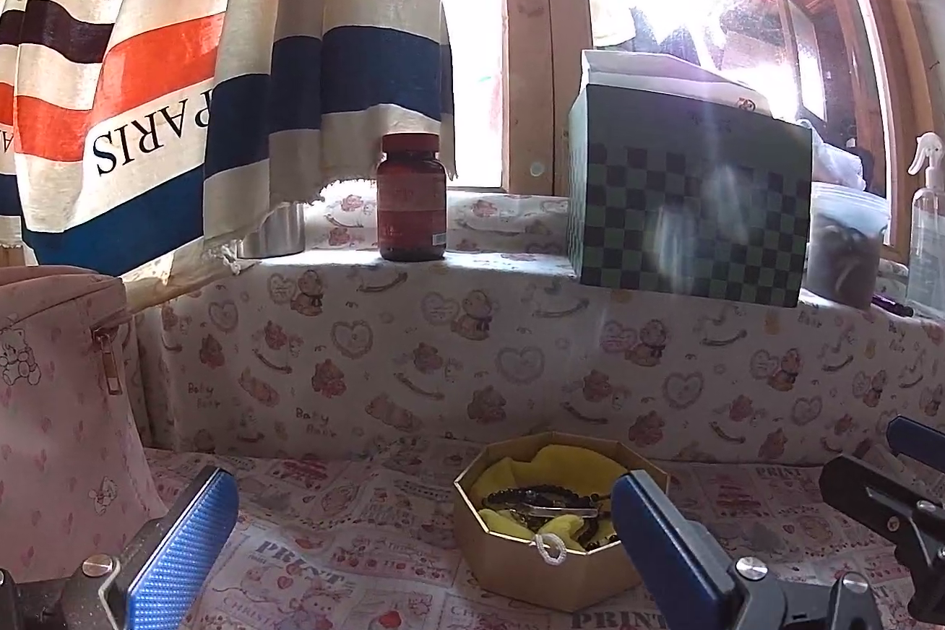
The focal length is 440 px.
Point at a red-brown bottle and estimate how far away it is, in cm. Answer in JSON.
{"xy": [412, 196], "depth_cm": 32.9}
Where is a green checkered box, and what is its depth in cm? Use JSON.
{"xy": [690, 200], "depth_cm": 23.7}
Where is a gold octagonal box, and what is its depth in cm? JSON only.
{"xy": [558, 571], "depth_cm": 18.1}
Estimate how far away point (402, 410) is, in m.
0.364
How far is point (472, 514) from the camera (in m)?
0.216
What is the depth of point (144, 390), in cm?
42.6
